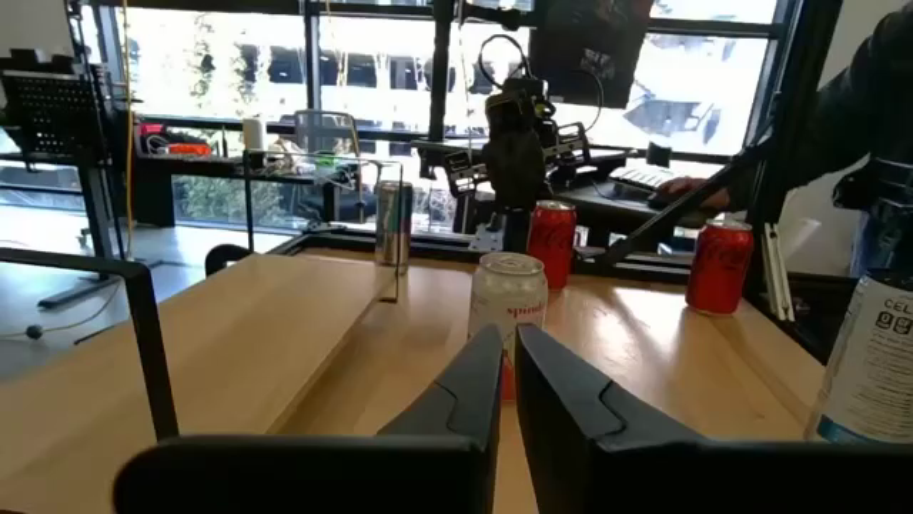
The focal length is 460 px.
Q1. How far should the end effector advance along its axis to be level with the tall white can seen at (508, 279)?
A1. Still 25.8 cm.

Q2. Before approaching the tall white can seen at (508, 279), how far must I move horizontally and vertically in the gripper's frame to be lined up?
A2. You'd move 2.8 cm to the right and 8.8 cm down.

